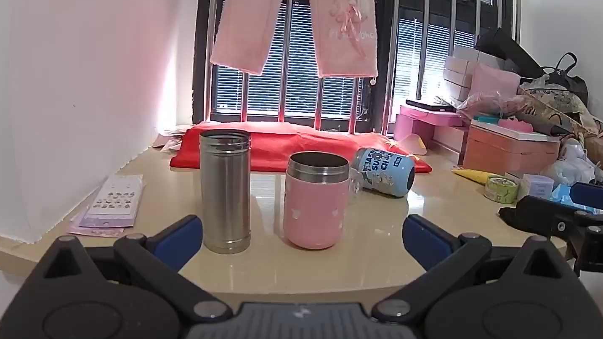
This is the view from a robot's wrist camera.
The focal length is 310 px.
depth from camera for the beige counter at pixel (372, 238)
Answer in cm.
The beige counter at pixel (372, 238) sits about 43.3 cm away.
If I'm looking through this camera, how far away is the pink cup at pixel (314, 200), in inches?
About 14.5 in.
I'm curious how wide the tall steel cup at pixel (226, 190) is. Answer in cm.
Somewhere near 5.9 cm.
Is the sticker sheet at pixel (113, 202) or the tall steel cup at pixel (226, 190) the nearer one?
The tall steel cup is in front.
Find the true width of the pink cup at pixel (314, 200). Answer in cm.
Somewhere near 7.9 cm.
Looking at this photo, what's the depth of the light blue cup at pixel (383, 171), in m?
Maybe 0.575 m.
